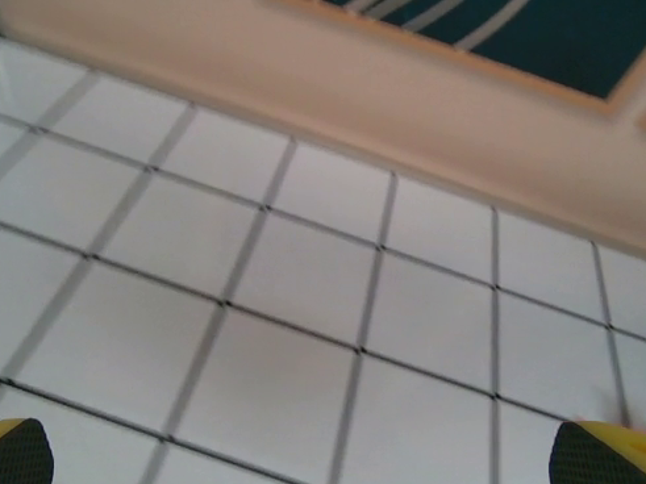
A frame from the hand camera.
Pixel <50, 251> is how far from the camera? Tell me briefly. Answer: From the viewpoint of this photo, pixel <50, 251> is 13.7 in away.
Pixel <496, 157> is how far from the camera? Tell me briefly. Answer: From the viewpoint of this photo, pixel <496, 157> is 19.8 in away.
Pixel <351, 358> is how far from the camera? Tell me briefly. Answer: From the viewpoint of this photo, pixel <351, 358> is 14.0 in away.
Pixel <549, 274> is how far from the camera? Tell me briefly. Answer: From the viewpoint of this photo, pixel <549, 274> is 18.2 in away.
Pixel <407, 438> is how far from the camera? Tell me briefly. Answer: From the viewpoint of this photo, pixel <407, 438> is 12.9 in away.
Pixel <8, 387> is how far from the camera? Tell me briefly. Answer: From the viewpoint of this photo, pixel <8, 387> is 11.2 in away.
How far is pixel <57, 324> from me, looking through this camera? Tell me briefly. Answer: From the viewpoint of this photo, pixel <57, 324> is 12.5 in away.
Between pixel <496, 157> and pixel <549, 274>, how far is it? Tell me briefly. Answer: The distance from pixel <549, 274> to pixel <496, 157> is 4.7 in.
